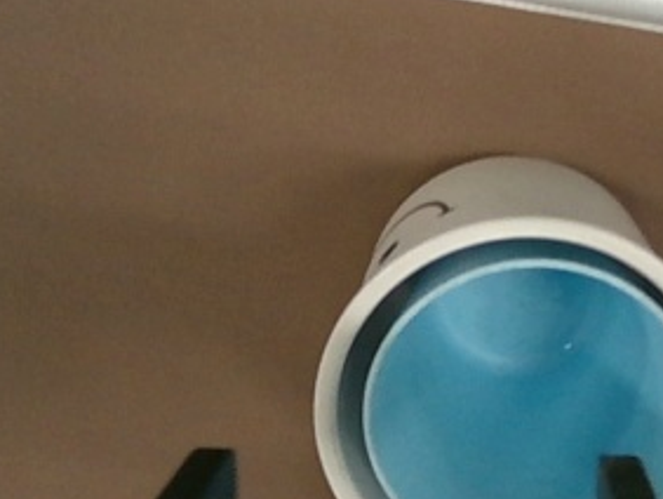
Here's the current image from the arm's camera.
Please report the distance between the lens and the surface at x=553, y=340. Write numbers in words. eleven inches
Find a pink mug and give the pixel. not in view
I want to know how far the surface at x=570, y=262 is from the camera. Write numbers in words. seven inches
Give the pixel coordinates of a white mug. x=454, y=217
